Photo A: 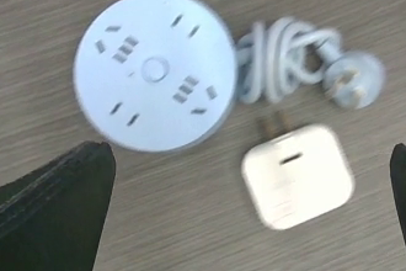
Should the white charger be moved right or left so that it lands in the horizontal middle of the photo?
left

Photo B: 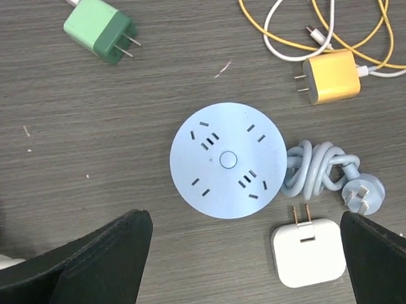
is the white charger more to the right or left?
right

